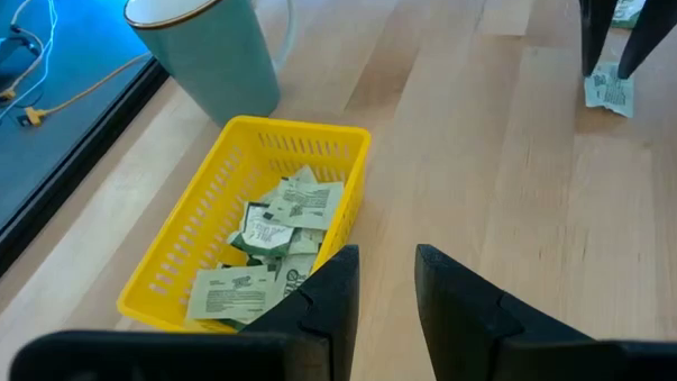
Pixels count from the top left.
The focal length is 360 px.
Question: From the camera, how far is the surface at (21,23)? Give it in m. Format: JSON
Answer: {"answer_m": 2.572}

Question: quick check: the surface at (2,147) or the surface at (326,29) closer to cam? Format: JSON
Answer: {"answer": "surface at (326,29)"}

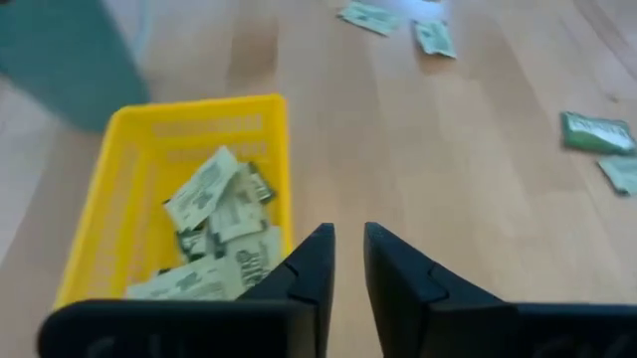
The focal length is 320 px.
Question: From the camera, how far is the surface at (8,131)? Give it in m. Format: JSON
Answer: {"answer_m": 0.278}

Question: quick check: the surface at (560,45) or the surface at (469,228) closer to cam? Format: JSON
Answer: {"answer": "surface at (469,228)"}

